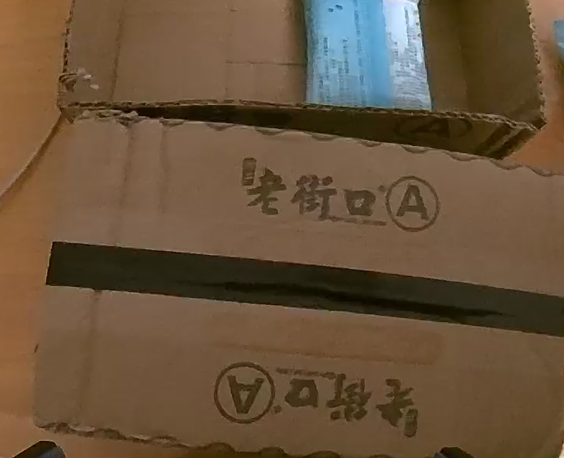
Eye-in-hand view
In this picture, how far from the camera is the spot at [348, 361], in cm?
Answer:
Approx. 21.5 cm.
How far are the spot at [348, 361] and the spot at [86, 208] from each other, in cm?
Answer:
Approx. 12.0 cm.
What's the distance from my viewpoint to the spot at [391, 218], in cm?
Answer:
Approx. 22.8 cm.
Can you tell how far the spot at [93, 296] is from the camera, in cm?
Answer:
Approx. 21.2 cm.
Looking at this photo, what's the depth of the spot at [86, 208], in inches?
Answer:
Approx. 8.7 in.
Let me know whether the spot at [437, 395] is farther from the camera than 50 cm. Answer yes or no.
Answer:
No.
